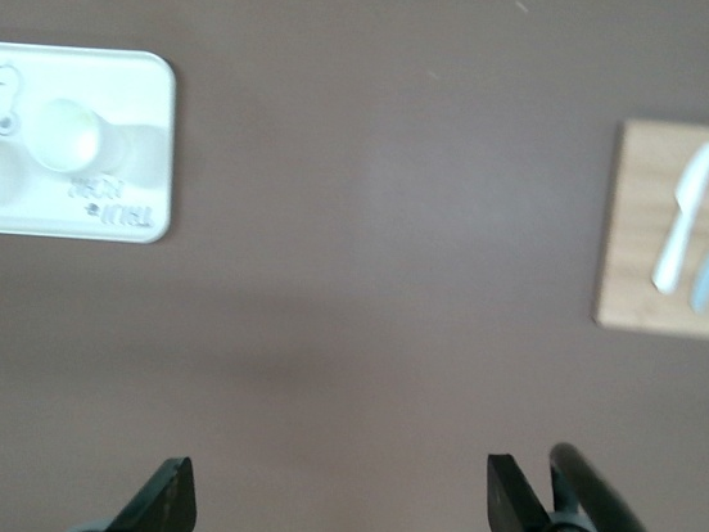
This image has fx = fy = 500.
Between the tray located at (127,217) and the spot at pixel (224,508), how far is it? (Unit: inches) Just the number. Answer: 15.0
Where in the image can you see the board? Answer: (627,294)
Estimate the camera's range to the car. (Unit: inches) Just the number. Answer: no car in this image
